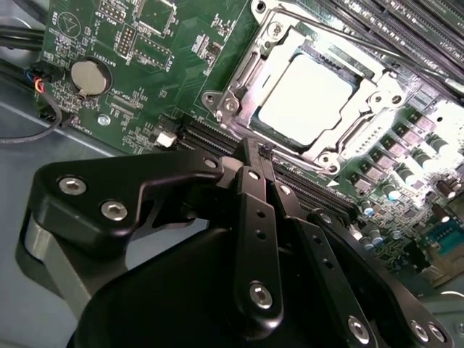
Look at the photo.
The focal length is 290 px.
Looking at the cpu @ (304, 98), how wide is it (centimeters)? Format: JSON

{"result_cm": 4.3}

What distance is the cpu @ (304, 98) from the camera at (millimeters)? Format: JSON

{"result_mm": 161}

